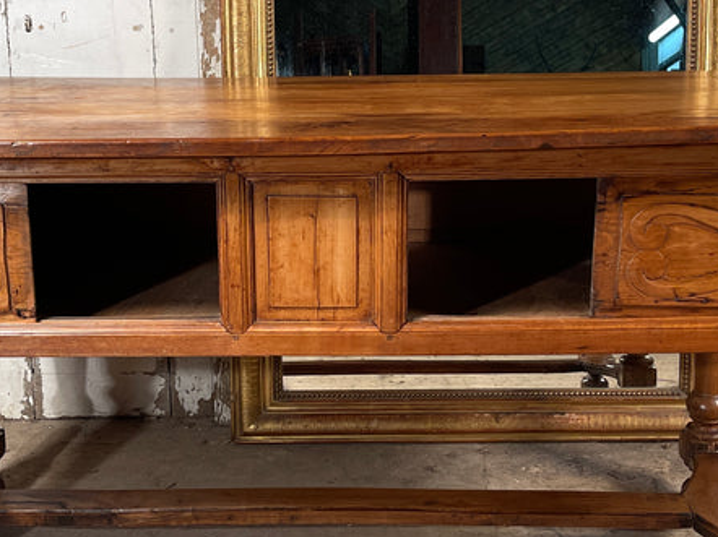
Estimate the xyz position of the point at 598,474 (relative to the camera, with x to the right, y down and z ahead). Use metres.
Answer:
(0.64, 0.55, 3.03)

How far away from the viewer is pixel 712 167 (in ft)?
6.19

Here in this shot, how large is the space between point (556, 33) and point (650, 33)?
26 cm

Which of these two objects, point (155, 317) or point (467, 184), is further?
point (467, 184)

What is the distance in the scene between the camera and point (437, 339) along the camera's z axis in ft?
6.40

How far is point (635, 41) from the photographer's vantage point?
9.86ft

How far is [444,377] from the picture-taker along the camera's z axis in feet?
10.6

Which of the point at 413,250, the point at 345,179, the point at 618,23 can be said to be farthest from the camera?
the point at 618,23

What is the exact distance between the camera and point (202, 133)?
6.00ft

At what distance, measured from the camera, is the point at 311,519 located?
2.50 meters

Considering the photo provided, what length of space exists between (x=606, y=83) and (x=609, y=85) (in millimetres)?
48

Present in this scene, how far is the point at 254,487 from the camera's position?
273 centimetres

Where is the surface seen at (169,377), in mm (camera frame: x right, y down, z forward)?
(-580, 333, 3425)

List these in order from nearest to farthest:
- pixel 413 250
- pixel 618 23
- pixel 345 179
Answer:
pixel 345 179 → pixel 413 250 → pixel 618 23

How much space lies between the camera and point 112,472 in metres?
3.06

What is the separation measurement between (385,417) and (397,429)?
46 millimetres

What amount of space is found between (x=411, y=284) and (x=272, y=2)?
3.93ft

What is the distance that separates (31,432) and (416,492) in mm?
1368

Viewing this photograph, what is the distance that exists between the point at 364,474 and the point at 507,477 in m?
0.38

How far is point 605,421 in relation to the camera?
10.5ft

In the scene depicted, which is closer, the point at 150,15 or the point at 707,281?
the point at 707,281

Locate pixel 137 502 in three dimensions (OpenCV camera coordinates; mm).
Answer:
(-500, 527, 2526)

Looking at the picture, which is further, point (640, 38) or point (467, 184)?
point (640, 38)
